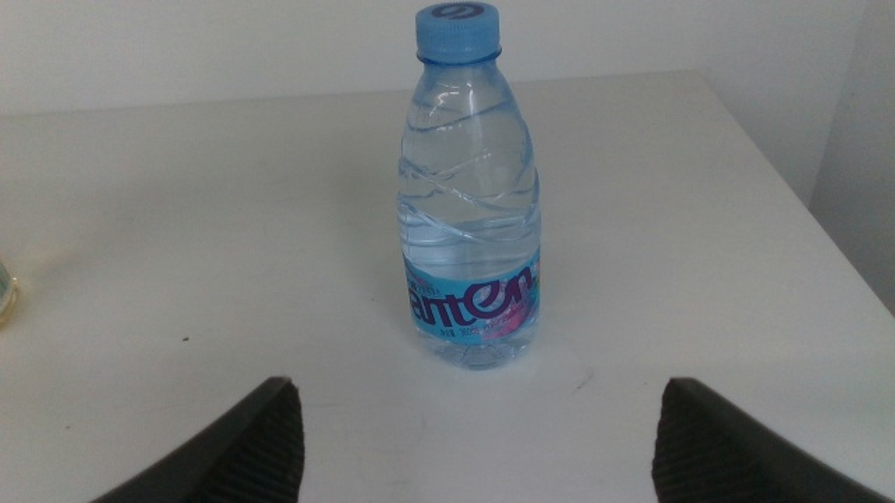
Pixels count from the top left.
Q: How far am I from the bottle at (467,194), measured at the fingertips? A rough figure will do.
A: 6 in
